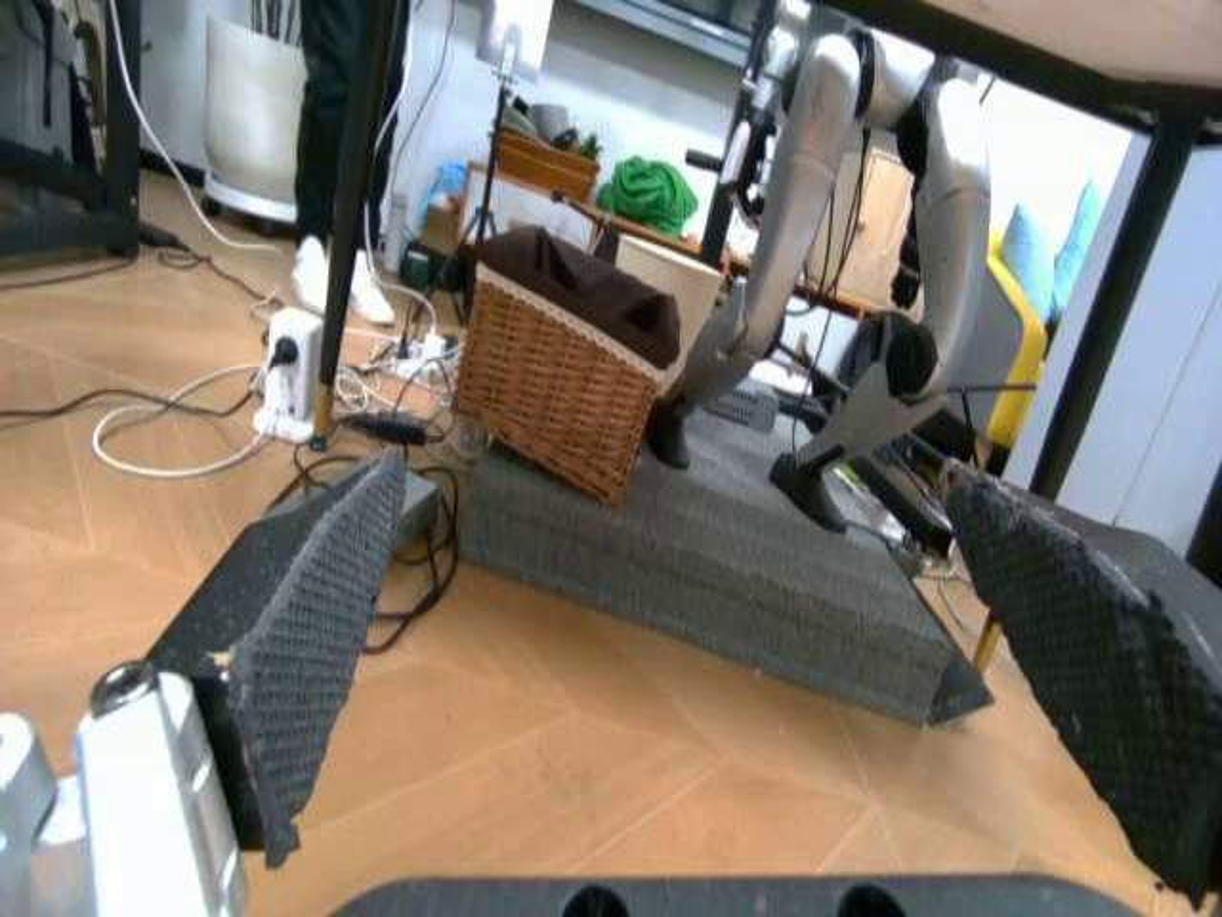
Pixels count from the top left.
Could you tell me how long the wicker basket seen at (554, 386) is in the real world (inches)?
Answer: Approx. 11 in
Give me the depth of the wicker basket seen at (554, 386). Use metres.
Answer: Approx. 0.93 m
